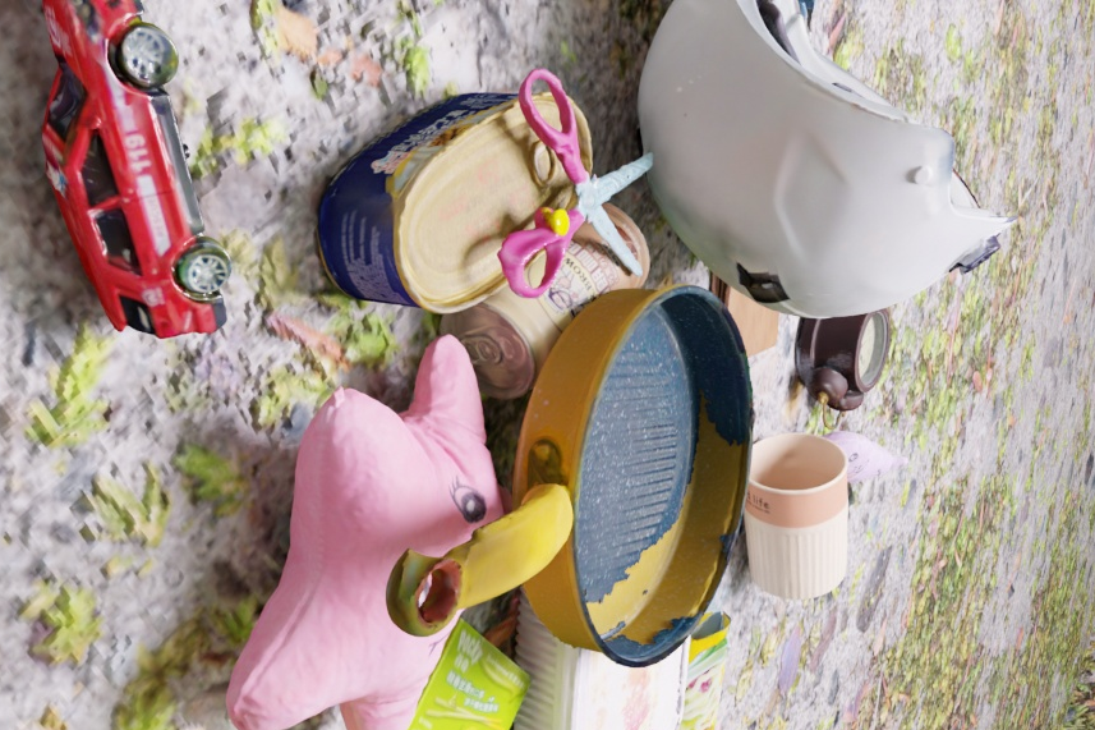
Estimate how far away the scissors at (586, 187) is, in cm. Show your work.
Edges: (545, 68), (530, 299)
Actual size across the view ~ 10.9 cm
Size in pixels = sqrt((545 - 530)**2 + (299 - 68)**2) = 231 px
Focal length ~ 1170 px
Depth = focal length * actual size / size in pixels = 1170 * 10.9 / 231 = 55.2 cm
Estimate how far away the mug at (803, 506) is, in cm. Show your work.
Edges: (797, 433), (796, 600)
Actual size across the view ~ 13.3 cm
Size in pixels = sqrt((797 - 796)**2 + (600 - 433)**2) = 167 px
Depth = focal length * actual size / size in pixels = 1170 * 13.3 / 167 = 93.2 cm
